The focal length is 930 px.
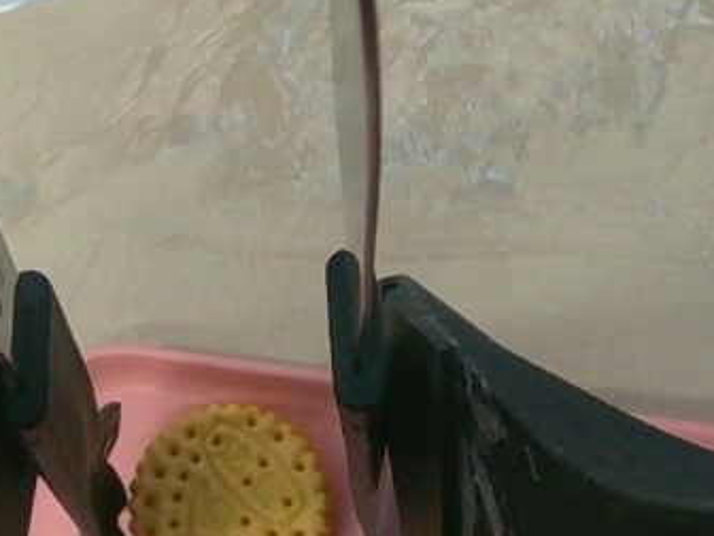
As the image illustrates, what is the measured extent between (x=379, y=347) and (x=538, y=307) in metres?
0.119

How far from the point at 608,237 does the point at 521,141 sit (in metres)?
0.034

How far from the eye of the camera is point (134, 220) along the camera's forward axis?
25.5cm

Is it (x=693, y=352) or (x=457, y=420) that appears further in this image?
(x=693, y=352)

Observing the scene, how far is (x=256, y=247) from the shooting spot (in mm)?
251

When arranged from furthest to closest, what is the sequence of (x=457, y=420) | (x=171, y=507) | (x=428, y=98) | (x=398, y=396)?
(x=428, y=98) > (x=171, y=507) > (x=398, y=396) > (x=457, y=420)

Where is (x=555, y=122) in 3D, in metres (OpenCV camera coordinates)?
(0.053, -0.040, 0.259)

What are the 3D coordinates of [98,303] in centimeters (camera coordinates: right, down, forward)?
(-7.1, 1.0, 24.7)

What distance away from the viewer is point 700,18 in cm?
26.8

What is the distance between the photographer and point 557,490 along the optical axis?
0.243 ft

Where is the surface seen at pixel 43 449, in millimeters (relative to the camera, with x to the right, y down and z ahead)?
(-42, 25, 122)

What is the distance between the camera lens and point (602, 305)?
0.794ft

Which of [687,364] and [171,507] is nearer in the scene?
[171,507]

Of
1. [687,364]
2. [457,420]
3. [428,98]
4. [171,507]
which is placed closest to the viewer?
[457,420]

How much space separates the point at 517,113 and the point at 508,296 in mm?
53

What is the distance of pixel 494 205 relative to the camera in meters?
0.252

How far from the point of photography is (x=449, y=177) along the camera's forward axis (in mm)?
255

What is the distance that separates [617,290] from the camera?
0.798 feet

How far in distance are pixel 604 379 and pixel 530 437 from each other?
15.7 cm

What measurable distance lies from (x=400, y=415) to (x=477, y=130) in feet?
0.470

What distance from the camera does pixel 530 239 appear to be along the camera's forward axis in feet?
0.815

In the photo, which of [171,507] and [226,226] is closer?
[171,507]
